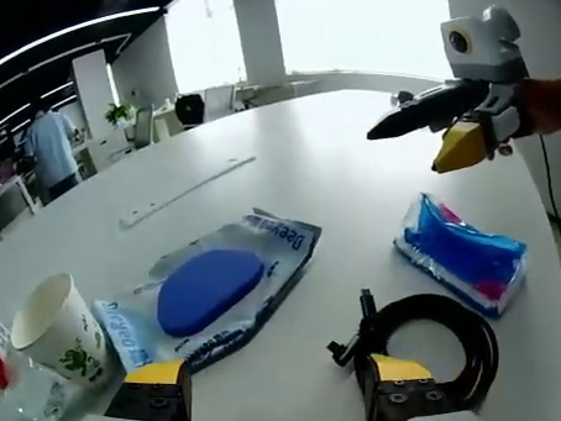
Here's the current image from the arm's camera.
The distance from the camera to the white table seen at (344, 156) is 19.4 inches.
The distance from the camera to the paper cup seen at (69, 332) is 4.7 inches.
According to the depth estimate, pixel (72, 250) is 13.3 inches from the camera.
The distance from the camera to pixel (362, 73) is 83.8 inches.
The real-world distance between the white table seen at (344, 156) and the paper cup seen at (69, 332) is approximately 19.4 inches.
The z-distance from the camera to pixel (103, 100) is 169.0 inches.
